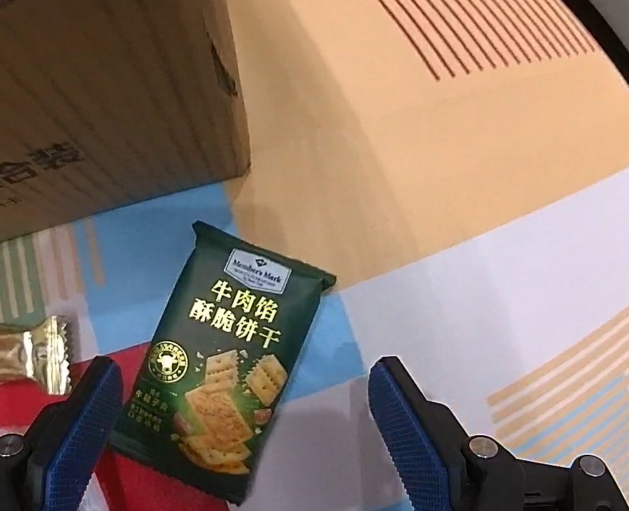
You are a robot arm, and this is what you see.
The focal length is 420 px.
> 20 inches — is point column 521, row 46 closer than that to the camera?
Yes
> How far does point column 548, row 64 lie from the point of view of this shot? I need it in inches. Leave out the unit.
7.3
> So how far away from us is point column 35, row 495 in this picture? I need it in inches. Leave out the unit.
2.3
